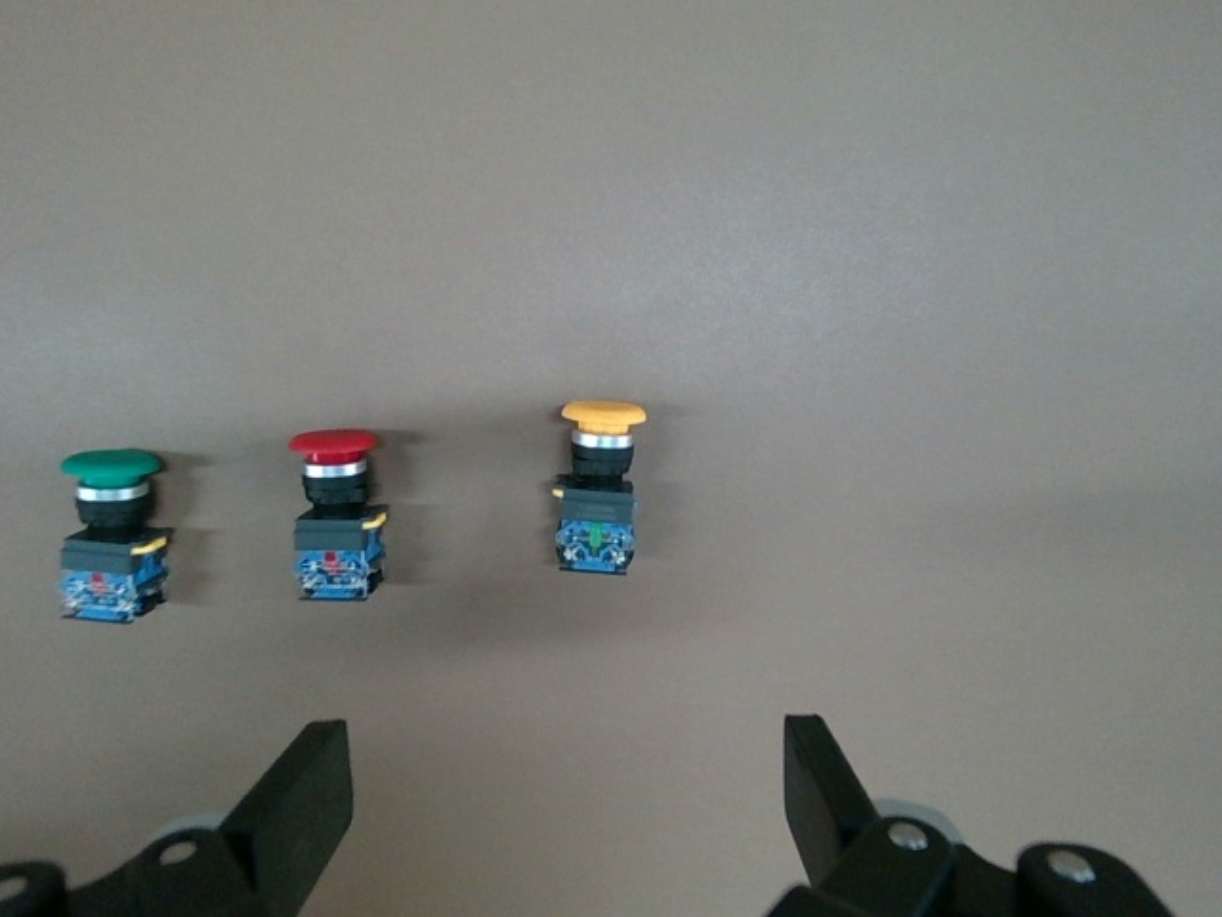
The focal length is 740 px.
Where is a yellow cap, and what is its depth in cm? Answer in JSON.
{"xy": [604, 419], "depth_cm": 33.5}
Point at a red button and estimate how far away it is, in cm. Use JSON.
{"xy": [325, 447], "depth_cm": 33.5}
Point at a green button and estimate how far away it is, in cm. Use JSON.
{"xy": [104, 469], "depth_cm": 33.4}
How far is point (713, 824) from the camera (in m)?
0.395
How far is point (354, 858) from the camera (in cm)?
39.7
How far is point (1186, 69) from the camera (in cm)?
33.9
